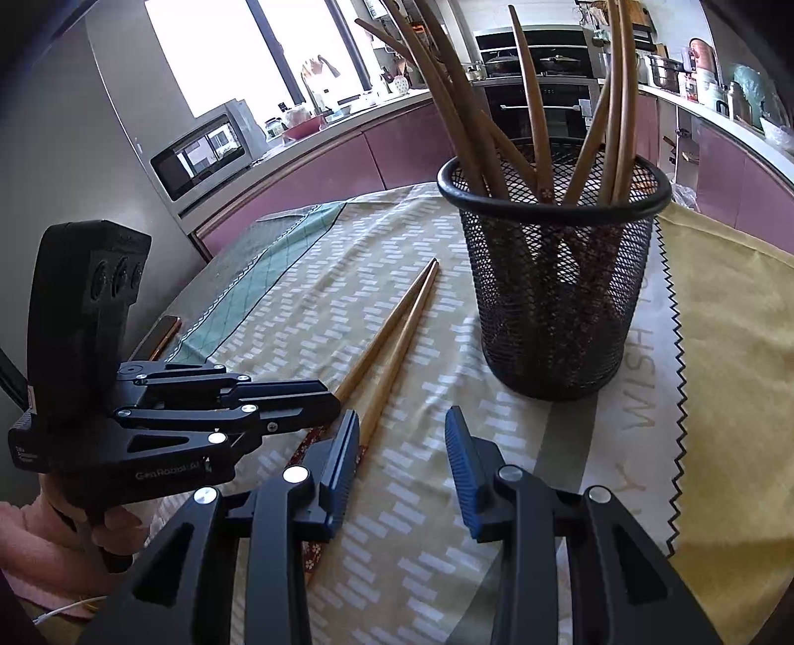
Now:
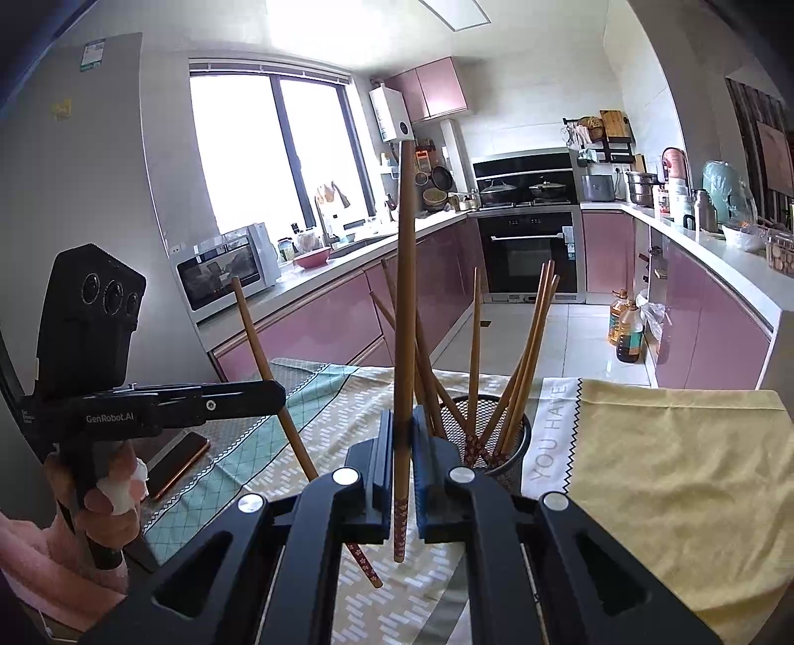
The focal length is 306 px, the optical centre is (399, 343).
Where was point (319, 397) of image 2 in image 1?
[308, 235]
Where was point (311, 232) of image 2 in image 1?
[301, 107]
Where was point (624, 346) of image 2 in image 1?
hidden
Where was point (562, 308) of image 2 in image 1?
hidden
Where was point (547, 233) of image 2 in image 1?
[562, 104]
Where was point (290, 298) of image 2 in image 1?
[279, 163]
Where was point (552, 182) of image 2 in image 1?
[565, 56]
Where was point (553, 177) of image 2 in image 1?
[566, 52]
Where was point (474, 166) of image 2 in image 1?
[477, 39]
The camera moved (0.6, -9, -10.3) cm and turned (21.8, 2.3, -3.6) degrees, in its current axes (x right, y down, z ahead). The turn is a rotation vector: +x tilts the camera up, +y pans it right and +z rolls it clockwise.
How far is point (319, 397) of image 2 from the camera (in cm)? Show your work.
Match in image 1: (308, 235)
Lens distortion: too large to triangulate
Depth by eye ~ 48.0 cm
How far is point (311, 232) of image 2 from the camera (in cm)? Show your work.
Match in image 1: (301, 107)
Lens distortion: too large to triangulate
Depth by eye ~ 158.1 cm
